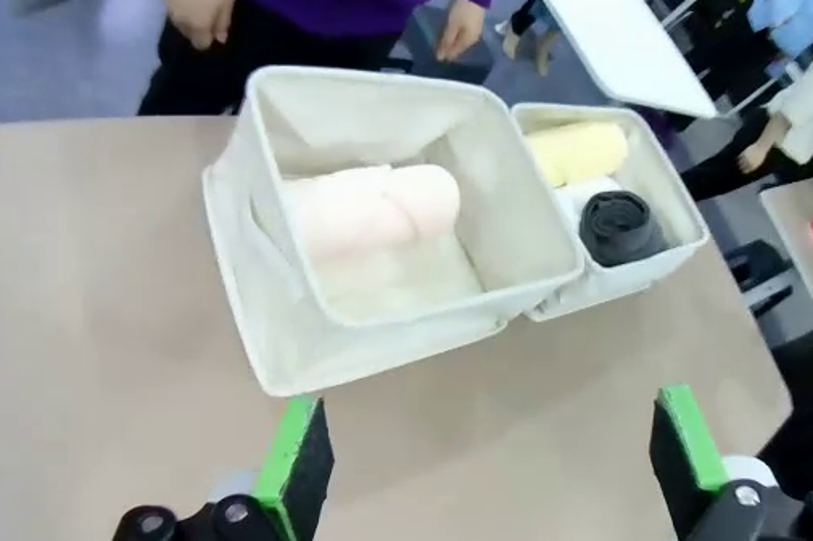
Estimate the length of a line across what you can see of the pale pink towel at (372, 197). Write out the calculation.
Physical span ≈ 7.2 cm
Endpoints: (367, 168), (382, 247)
Span in pixels = √((382 - 367)² + (247 - 168)²) = 80 px
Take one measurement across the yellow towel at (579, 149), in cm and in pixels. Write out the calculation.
Physical span ≈ 7.3 cm
Endpoints: (573, 124), (587, 179)
Span in pixels = √((587 - 573)² + (179 - 124)²) = 57 px
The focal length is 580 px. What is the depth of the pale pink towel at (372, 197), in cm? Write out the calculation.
Depth = focal length · physical span / span in pixels = 580 · 7.2 / 80 = 52.2 cm
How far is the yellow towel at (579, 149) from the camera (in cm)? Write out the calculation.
Depth = focal length · physical span / span in pixels = 580 · 7.3 / 57 = 74.3 cm
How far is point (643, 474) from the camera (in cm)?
64.0
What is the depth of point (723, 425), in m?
0.790
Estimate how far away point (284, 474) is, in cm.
11.1
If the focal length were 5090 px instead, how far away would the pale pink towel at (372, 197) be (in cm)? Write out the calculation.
Depth = focal length · physical span / span in pixels = 5090 · 7.2 / 80 = 458.1 cm
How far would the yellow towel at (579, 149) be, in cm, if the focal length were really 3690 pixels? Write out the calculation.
Depth = focal length · physical span / span in pixels = 3690 · 7.3 / 57 = 472.6 cm
